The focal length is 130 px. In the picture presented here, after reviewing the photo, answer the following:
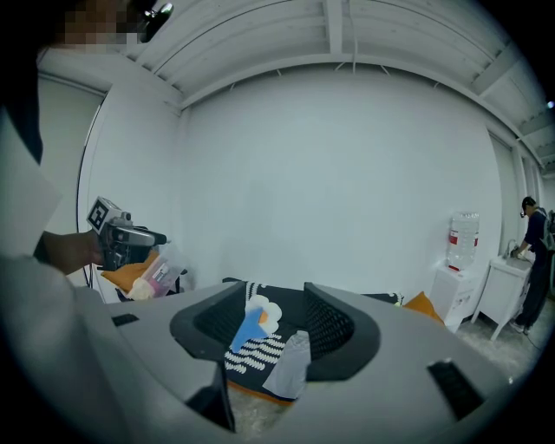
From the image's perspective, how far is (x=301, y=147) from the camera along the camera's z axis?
0.97 metres

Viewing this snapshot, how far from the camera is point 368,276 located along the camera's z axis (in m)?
0.85

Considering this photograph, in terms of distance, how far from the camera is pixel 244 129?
1111 millimetres

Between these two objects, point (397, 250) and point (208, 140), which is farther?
point (208, 140)

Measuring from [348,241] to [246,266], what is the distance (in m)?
0.87

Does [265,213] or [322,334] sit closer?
[322,334]

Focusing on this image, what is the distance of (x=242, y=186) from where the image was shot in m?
1.12

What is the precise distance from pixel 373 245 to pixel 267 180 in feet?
3.20

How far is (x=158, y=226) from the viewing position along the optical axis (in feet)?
3.88

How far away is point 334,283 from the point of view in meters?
0.92

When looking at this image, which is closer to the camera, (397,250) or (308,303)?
(308,303)

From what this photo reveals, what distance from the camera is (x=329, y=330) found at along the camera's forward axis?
61 mm

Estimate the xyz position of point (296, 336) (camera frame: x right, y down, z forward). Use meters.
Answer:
(0.135, 0.860, 0.764)

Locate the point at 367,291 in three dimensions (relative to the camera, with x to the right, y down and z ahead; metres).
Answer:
(0.712, 0.575, 0.844)

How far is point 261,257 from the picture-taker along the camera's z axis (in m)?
1.08

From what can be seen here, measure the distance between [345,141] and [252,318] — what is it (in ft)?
4.91

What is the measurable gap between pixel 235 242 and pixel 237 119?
125.6cm
